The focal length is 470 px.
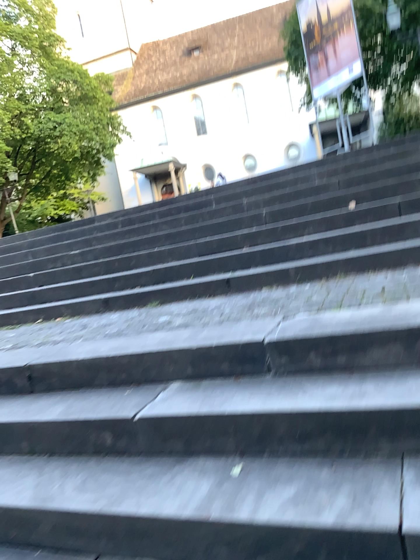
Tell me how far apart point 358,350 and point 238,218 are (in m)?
3.11

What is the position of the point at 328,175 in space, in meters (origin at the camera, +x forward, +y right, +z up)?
(4.78, 1.22, 1.01)

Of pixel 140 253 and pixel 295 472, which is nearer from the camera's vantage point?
pixel 295 472

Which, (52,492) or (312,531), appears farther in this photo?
(52,492)

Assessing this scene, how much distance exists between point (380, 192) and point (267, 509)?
3.34m

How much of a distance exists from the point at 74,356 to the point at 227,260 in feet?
5.98

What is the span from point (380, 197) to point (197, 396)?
9.31 ft

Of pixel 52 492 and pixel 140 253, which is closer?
pixel 52 492

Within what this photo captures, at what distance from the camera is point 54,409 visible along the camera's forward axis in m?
1.96

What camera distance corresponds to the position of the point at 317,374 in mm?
1694

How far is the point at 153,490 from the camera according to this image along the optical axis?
144 cm

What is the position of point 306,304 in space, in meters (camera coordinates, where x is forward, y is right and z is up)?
(2.63, 0.55, -0.17)

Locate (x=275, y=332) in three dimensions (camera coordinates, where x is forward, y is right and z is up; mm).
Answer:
(1872, 267, -235)

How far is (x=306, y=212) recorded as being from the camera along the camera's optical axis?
13.7 feet

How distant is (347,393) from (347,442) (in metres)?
0.20

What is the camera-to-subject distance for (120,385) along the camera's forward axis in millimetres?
2055

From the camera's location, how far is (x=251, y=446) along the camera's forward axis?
1.47 m

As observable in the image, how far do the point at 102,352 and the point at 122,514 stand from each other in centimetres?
99

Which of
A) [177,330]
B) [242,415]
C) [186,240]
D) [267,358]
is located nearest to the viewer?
[242,415]

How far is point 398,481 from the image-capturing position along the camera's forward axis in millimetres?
1227

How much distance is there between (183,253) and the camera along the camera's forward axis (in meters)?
4.30

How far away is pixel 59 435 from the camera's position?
178 cm

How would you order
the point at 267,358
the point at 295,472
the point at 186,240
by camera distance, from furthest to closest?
the point at 186,240
the point at 267,358
the point at 295,472
